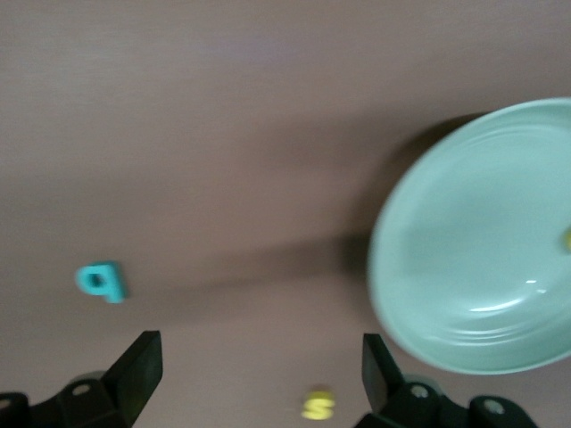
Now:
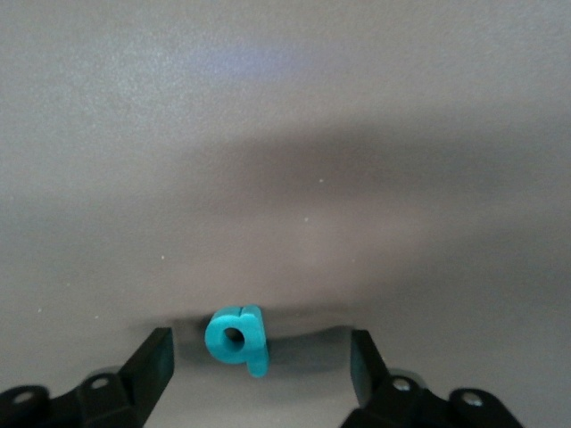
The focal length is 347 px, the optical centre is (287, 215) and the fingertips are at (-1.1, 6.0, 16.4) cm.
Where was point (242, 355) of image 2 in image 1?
[101, 290]
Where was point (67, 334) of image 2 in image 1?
out of view
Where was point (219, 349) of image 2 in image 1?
[85, 286]
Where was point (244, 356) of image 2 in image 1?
[103, 290]
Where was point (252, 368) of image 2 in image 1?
[109, 298]
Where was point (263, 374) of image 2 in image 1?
[119, 302]
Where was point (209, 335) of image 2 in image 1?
[79, 278]
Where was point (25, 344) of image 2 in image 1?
out of view
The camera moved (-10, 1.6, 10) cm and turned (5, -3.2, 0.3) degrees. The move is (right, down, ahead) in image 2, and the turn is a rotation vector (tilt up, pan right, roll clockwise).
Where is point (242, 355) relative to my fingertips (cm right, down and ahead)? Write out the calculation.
In image 1: (101, 290)
Lens distortion: small
Without the rotation = (101, 290) rotated by (-5, 3.2, -0.3) degrees = (122, 321)
Parallax in x = 122 - 242 = -120 px
Pixels from centre = 122 - 287 = -165 px
Depth = (focal length * move right - pixels from centre * move ahead) / parallax = (347 * (-10) - (-165) * 10) / (-120) = (-3470 - (-1650)) / (-120) = -1820 / (-120) = 15.2 cm
Right of the camera = (x - centre x) * depth / focal length = (242 - 287) * 15.2 / 347 = -2.0 cm
Down from the camera = (y - centre y) * depth / focal length = (355 - 215) * 15.2 / 347 = 6.1 cm
From the fingertips = (right, down, depth) - fingertips = (-2.0, 6.1, 15.2) - (-1.1, 6.0, 16.4) = (-0.9, 0.1, -1.2) cm
Is that point where the fingertips would close? yes
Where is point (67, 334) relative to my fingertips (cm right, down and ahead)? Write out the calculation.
In image 1: out of view, so can't triangulate
Depth by eye ≈ 15.6 cm
Right of the camera ≈ -10.1 cm
Down from the camera ≈ 5.5 cm
From the fingertips = (right, down, depth) - fingertips = (-10.1, 5.5, 15.6) - (-1.1, 6.0, 16.4) = (-9.0, -0.5, -0.8) cm
Is that point where the fingertips would close? no
